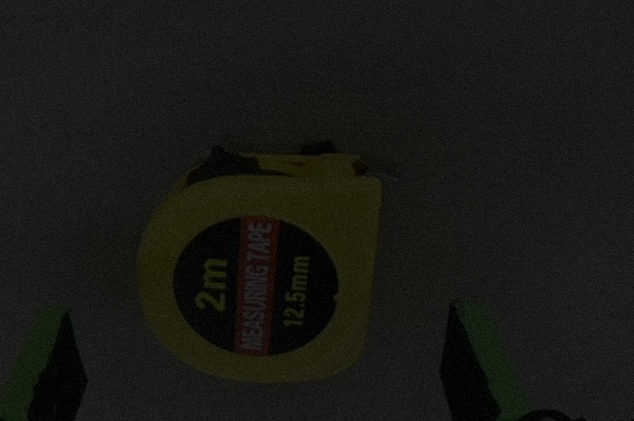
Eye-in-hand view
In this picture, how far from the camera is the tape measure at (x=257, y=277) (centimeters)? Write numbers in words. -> fifteen centimetres
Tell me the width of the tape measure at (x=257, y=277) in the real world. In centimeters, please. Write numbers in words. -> five centimetres
